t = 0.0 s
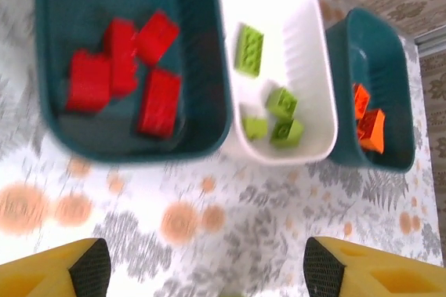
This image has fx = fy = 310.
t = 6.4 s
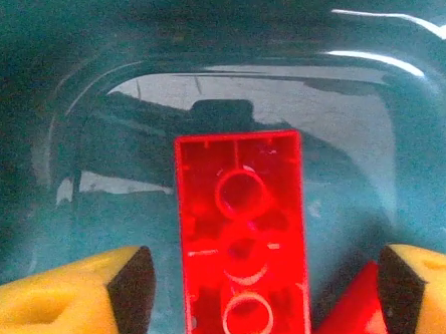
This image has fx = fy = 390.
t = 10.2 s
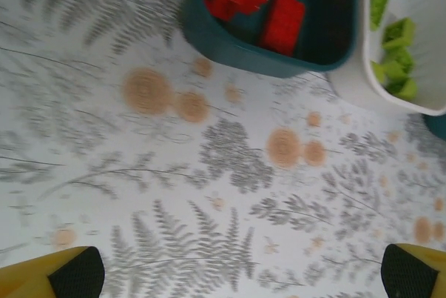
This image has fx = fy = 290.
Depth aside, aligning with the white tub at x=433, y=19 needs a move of 26 cm to the right and 7 cm up.
